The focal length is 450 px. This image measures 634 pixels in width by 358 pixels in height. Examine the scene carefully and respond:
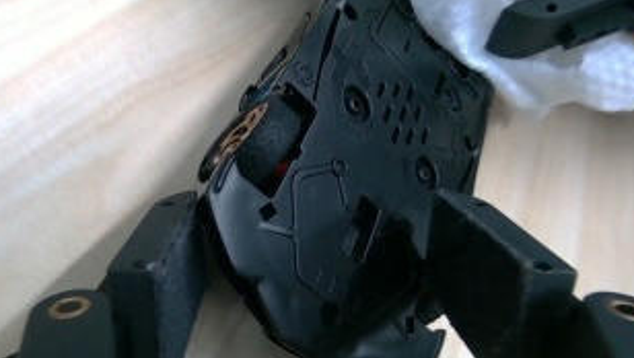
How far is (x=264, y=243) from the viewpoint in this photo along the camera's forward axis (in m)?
0.08

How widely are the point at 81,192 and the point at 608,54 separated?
15.8cm

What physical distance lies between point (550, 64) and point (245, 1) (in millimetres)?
105

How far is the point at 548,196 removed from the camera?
0.651ft

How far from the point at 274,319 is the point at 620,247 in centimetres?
19.2

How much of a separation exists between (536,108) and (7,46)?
16.4 centimetres

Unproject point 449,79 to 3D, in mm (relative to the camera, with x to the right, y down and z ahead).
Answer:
(37, -28, 129)

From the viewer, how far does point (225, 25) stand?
151mm

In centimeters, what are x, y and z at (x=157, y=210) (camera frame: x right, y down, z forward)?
(-3.0, 0.6, 8.2)

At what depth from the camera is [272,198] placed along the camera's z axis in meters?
0.08

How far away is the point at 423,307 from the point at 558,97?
0.328 feet

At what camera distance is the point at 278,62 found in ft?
0.33

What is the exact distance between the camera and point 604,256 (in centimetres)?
19.8

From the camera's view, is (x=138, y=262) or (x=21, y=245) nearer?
(x=138, y=262)

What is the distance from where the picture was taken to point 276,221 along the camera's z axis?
0.269ft

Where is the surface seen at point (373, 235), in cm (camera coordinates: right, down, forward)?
(1.1, 1.2, 9.2)

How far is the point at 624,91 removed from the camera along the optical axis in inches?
5.88

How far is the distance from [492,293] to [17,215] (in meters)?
0.10

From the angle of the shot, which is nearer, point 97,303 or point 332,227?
point 97,303

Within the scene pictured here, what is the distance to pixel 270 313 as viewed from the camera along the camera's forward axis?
0.254 feet

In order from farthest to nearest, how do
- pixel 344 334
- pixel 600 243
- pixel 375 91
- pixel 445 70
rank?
pixel 600 243
pixel 445 70
pixel 375 91
pixel 344 334

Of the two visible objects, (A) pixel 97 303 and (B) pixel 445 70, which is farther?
(B) pixel 445 70

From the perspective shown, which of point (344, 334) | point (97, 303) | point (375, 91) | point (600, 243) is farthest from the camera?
point (600, 243)
